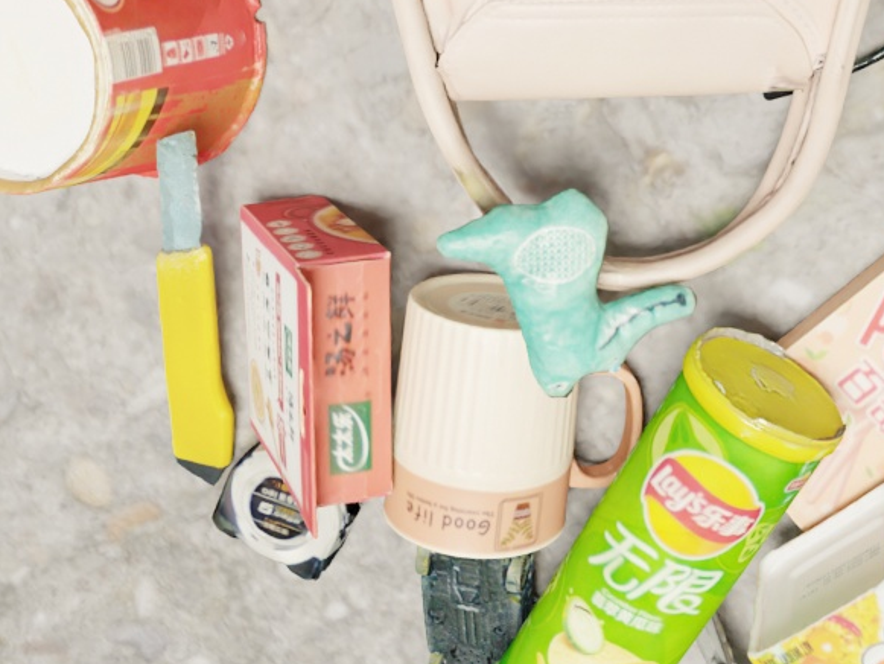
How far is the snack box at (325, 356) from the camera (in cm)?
61.7
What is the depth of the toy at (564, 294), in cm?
56.1
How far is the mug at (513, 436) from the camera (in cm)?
63.0
